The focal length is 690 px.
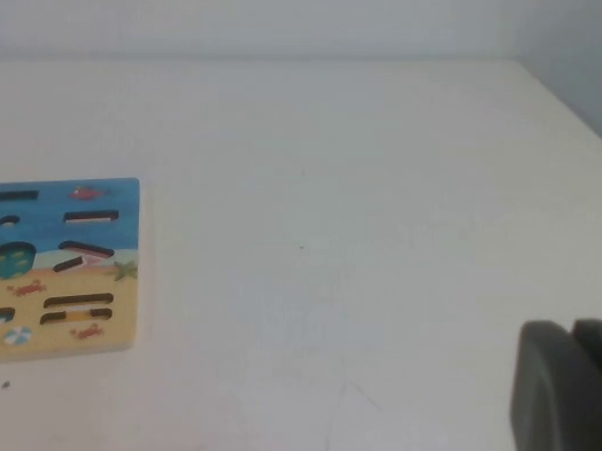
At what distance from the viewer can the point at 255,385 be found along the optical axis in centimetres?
32.5

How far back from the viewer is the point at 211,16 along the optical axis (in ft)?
2.276

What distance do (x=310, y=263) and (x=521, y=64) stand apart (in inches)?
16.66

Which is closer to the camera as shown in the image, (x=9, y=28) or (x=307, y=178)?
(x=307, y=178)

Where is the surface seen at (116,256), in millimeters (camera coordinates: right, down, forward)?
(-109, 18, 410)

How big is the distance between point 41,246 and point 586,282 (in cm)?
32.0

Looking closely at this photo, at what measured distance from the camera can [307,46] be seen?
719 millimetres

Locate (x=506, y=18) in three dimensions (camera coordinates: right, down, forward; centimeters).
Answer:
(21.0, -21.2, 72.0)

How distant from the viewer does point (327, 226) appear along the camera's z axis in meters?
0.446

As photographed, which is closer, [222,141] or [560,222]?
[560,222]

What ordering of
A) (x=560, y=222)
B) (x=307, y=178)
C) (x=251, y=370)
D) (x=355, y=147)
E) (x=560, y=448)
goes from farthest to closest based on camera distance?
(x=355, y=147) → (x=307, y=178) → (x=560, y=222) → (x=251, y=370) → (x=560, y=448)

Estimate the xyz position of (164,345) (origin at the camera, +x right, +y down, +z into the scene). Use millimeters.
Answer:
(-68, 61, 348)

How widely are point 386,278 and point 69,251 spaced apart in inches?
7.39

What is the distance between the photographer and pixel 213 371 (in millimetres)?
332

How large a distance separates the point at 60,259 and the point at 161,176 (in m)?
0.117

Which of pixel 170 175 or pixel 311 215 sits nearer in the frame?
pixel 311 215

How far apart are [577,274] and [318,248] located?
0.152m

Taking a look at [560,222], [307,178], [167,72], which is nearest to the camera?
[560,222]

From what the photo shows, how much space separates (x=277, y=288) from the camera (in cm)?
39.0

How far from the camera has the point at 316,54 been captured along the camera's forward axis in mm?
724

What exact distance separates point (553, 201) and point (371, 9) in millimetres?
317

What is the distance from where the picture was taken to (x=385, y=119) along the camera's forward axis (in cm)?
59.6

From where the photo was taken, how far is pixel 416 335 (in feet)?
1.172
